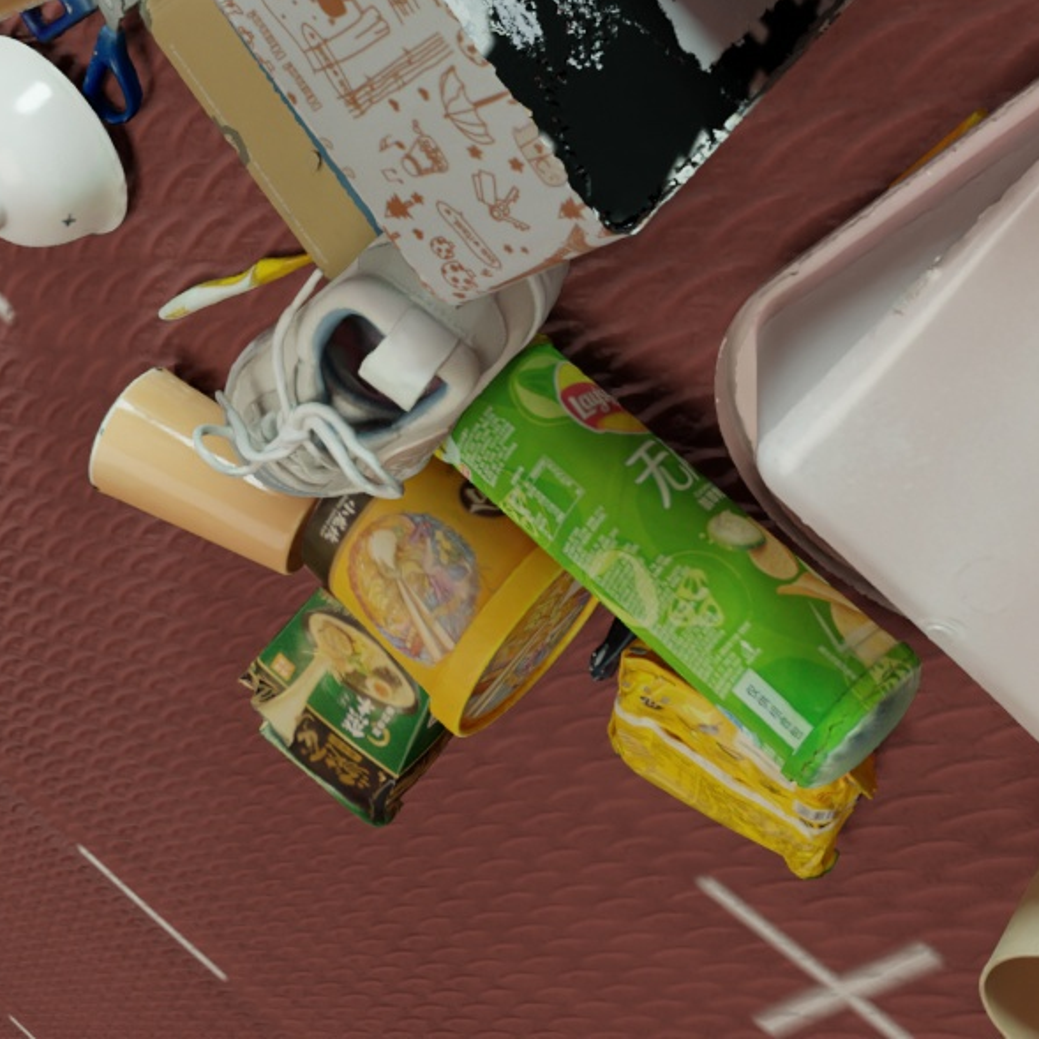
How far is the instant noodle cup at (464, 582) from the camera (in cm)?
77.2
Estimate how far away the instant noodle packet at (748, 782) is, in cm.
77.4
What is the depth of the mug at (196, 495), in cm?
89.2
